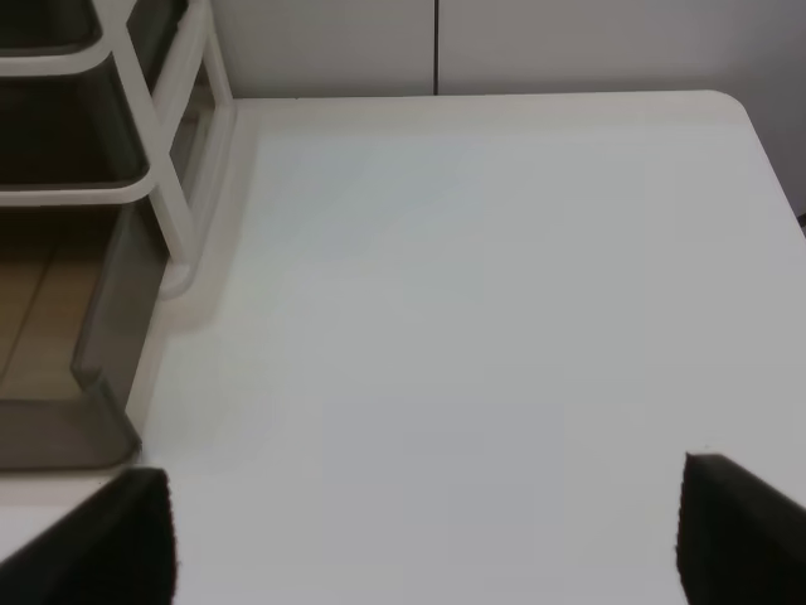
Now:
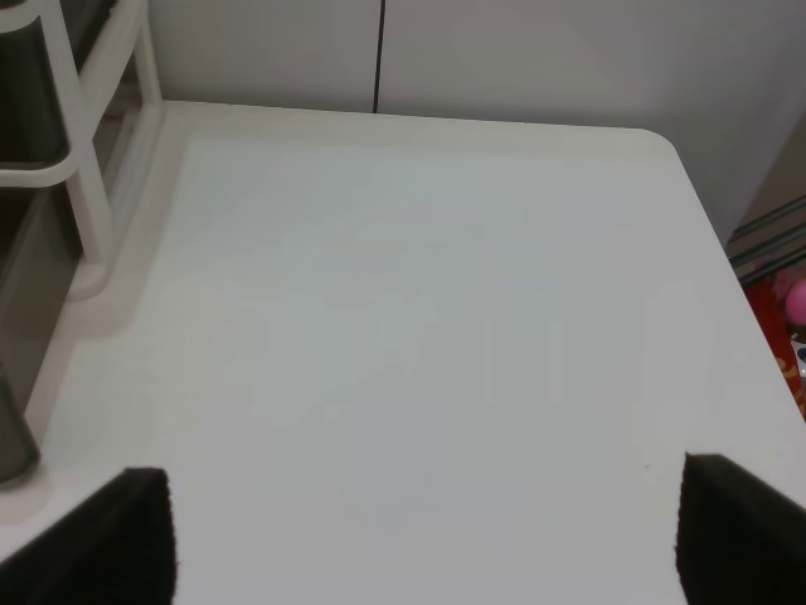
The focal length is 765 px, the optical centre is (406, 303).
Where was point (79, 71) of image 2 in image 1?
[152, 92]
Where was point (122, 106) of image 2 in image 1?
[197, 109]
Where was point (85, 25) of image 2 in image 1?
[154, 44]
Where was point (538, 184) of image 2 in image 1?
[598, 157]
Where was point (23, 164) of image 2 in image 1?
[109, 184]
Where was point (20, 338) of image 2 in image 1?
[117, 340]
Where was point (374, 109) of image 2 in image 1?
[435, 90]
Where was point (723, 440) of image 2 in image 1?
[783, 411]
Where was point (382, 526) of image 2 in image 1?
[444, 501]
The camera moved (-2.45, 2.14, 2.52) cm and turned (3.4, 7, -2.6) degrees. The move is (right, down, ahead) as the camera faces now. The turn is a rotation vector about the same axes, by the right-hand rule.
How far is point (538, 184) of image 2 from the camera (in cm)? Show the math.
Match in image 1: (598, 157)
Lens distortion: small
Corrected for the turn = (598, 157) rotated by (-3.4, -7, 2.6) degrees = (505, 213)
Parallax in x = 505 - 538 = -33 px
Pixels from centre = 505 - 406 = 99 px
Depth = (focal length * move right - pixels from centre * move ahead) / parallax = (765 * (-2.45) - 99 * 2.52) / (-33) = (-1874.25 - 249.48) / (-33) = -2123.73 / (-33) = 64.4 cm
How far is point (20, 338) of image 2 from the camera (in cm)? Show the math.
Match in image 1: (117, 340)
Lens distortion: small
Corrected for the turn = (117, 340) rotated by (-3.4, -7, 2.6) degrees = (0, 373)
Parallax in y = 373 - 338 = 35 px
Pixels from centre = 373 - 303 = 70 px
Depth = (focal length * move down - pixels from centre * move ahead) / parallax = (765 * 2.14 - 70 * 2.52) / 35 = (1637.1 - 176.4) / 35 = 1460.7 / 35 = 41.7 cm
